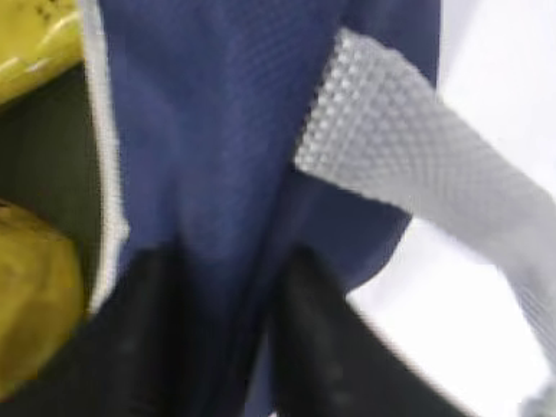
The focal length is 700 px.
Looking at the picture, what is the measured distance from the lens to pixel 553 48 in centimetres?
24.2

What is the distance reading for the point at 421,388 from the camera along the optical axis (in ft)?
0.29

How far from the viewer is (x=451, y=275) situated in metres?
0.27

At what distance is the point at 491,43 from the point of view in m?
0.25

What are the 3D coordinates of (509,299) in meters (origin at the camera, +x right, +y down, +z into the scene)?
(0.080, 0.031, 0.260)

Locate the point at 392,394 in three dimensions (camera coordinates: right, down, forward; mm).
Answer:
(13, 22, 86)

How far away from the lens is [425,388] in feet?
0.29

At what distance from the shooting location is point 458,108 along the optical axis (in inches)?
10.06

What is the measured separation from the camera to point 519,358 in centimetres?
26.1

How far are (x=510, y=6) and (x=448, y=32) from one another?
0.071ft

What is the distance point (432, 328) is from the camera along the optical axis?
0.307ft

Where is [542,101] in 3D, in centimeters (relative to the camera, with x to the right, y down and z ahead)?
(8.9, -3.7, 24.5)

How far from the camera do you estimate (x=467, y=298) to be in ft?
0.87
